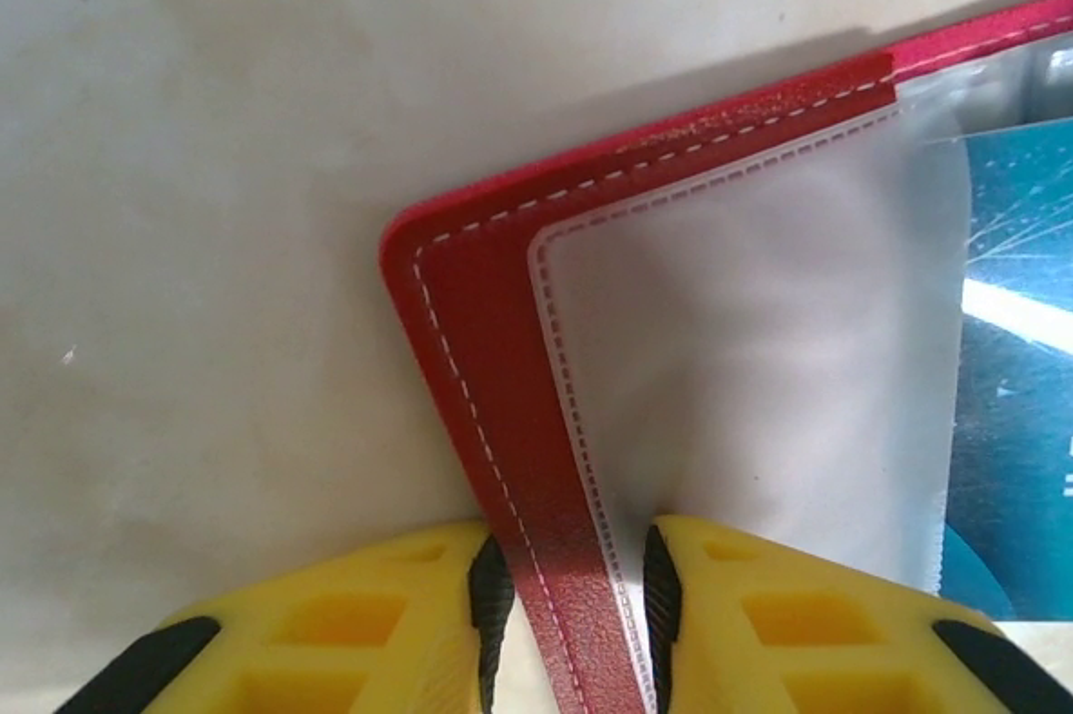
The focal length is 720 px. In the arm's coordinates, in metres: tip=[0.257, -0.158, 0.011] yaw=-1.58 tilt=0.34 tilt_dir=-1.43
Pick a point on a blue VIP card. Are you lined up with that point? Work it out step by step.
Blue VIP card: at (1048, 537)
Going straight down, the gripper lands at: (574, 545)
Error right in the image ~ 0.074 m
Error up in the image ~ -0.010 m
Image right, in the arm's axes = (cos(yaw), sin(yaw)) = (cos(-1.58), sin(-1.58)) = (-0.009, -1.000)
Image up, in the arm's axes = (-sin(yaw), cos(yaw)) = (1.000, -0.009)
Move = error right * image right + error up * image up = 0.074 * (-0.009, -1.000) + (-0.010) * (1.000, -0.009) = (-0.011, -0.074) m
New position = tip + move = (0.257, -0.158) + (-0.011, -0.074) = (0.246, -0.232) m
Distance to move = sqrt((-0.011)**2 + (-0.074)**2) = 0.075 m
Lined up (within 0.02 m)? 0.075 >= 0.02, so no
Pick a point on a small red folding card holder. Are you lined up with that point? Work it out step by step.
Small red folding card holder: at (553, 278)
Going straight down, the gripper lands at: (574, 545)
Error right in the image ~ -0.003 m
Error up in the image ~ 0.040 m
Image right, in the arm's axes = (cos(yaw), sin(yaw)) = (cos(-1.58), sin(-1.58)) = (-0.009, -1.000)
Image up, in the arm's axes = (-sin(yaw), cos(yaw)) = (1.000, -0.009)
Move = error right * image right + error up * image up = -0.003 * (-0.009, -1.000) + 0.040 * (1.000, -0.009) = (0.040, 0.003) m
New position = tip + move = (0.257, -0.158) + (0.040, 0.003) = (0.297, -0.155) m
Distance to move = sqrt(0.040**2 + 0.003**2) = 0.040 m
Lined up (within 0.02 m)? 0.040 >= 0.02, so no
